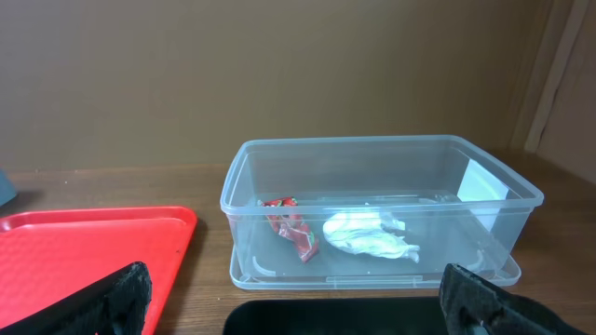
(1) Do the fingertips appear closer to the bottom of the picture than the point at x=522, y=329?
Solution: No.
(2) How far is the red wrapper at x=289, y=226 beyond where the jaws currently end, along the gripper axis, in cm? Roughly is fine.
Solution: For the fingertips to be even with the red wrapper at x=289, y=226, the arm must advance 17 centimetres.
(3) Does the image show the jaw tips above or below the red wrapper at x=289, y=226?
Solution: In the image, the jaw tips are below the red wrapper at x=289, y=226.
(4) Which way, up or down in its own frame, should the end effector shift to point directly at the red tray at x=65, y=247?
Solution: In the gripper's own frame, pointing straight at the red tray at x=65, y=247 requires the gripper to move down.
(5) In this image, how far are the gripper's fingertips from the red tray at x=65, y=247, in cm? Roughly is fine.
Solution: Distance from the claw tips to the red tray at x=65, y=247 is estimated at 43 centimetres.
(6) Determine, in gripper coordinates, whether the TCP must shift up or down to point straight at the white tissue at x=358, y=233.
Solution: In the gripper's own frame, the vertical direction toward the white tissue at x=358, y=233 is down.
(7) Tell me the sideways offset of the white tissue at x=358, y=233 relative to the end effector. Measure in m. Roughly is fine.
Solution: For the fingers to line up with the white tissue at x=358, y=233, the hand should shift 0.06 metres to the right.
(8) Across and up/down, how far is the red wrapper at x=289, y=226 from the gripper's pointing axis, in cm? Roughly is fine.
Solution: The in-plane displacement from the gripper axis to the red wrapper at x=289, y=226 amounts to 1 centimetre to the left and 10 centimetres down.
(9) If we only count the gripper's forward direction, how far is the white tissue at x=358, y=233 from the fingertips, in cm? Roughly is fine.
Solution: The axial distance from the jaws to the white tissue at x=358, y=233 is 18 centimetres.
